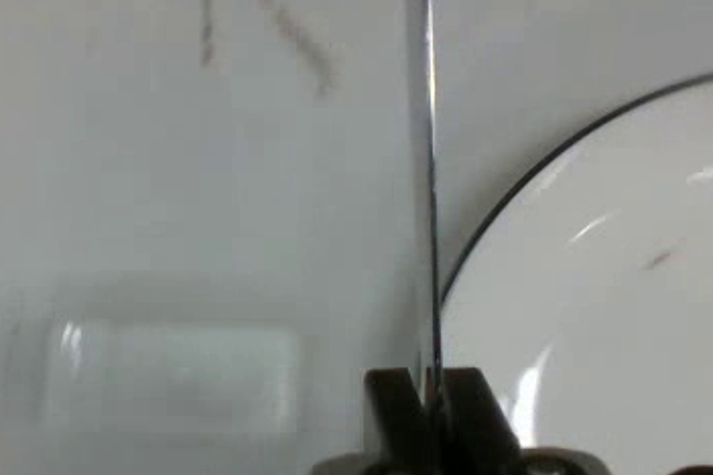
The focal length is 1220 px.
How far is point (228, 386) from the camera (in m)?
0.36
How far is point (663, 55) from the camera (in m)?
0.34
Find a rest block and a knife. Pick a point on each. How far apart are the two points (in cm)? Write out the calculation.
Rest block: pixel (171, 374), depth ≈ 36.4 cm
Knife: pixel (419, 82), depth ≈ 35.8 cm
Gap across the image ≈ 11.2 cm
Depth gap = 36.4 - 35.8 = 0.6 cm
Straight-line distance = √(gap across the image² + depth gap²) = √(11.2² + 0.6²) = 11.2 cm
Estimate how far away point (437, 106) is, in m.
0.36
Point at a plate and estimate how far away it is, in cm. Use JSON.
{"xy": [679, 281], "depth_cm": 33.0}
